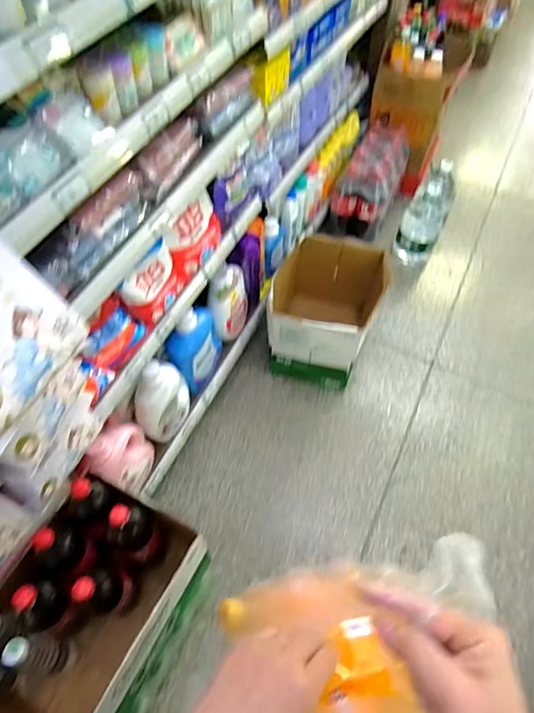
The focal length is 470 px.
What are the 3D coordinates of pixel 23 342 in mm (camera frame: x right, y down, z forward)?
(-231, -13, 448)

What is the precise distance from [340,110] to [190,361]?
1.146 meters

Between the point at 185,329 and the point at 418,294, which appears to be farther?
the point at 418,294

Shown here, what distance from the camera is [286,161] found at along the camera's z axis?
1522 millimetres

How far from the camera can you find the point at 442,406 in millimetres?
1614

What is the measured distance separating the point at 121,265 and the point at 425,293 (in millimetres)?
1356

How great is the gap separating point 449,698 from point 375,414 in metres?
1.335

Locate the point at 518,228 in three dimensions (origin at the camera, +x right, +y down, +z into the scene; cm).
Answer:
(112.4, -57.4, 211.3)

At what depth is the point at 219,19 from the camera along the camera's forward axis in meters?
0.895

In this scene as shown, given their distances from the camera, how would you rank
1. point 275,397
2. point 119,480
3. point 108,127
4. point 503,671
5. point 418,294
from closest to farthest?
point 503,671 < point 108,127 < point 119,480 < point 275,397 < point 418,294

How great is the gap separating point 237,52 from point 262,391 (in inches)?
38.87

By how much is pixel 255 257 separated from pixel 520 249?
4.196ft

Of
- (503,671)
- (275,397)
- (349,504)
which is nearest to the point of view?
(503,671)

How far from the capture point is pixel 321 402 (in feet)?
5.251

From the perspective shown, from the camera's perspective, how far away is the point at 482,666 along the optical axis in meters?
0.287

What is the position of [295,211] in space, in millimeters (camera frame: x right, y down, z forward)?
(101, -514, 1672)

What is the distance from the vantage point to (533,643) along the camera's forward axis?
1.234m

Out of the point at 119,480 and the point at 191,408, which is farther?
the point at 191,408

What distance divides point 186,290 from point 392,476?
0.849 metres

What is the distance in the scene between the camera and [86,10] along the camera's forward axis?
2.035 feet

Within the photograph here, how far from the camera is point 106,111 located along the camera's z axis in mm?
732

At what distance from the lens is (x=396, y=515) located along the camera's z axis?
140.7 centimetres

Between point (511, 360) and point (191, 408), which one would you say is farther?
point (511, 360)
